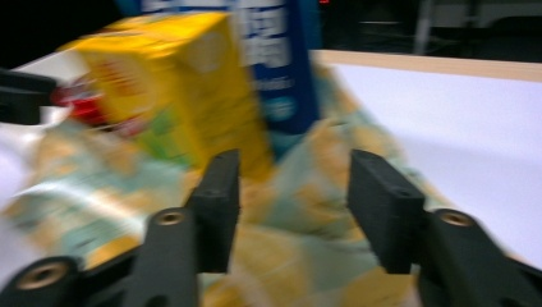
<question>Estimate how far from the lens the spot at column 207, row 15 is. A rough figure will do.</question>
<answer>0.11 m</answer>
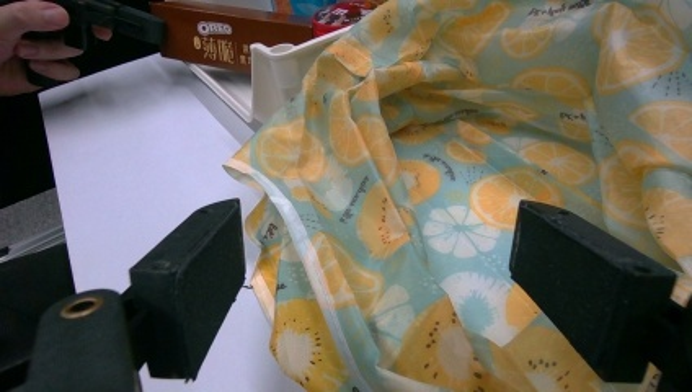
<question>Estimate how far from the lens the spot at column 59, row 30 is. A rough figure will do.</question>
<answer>0.34 m</answer>
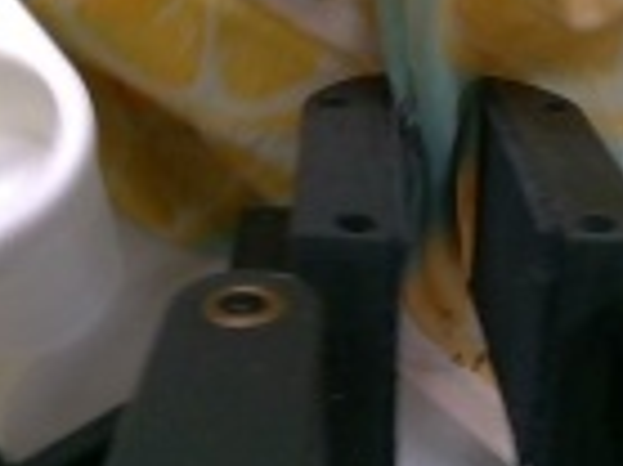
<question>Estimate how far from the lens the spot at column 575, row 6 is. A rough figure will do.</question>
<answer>0.10 m</answer>
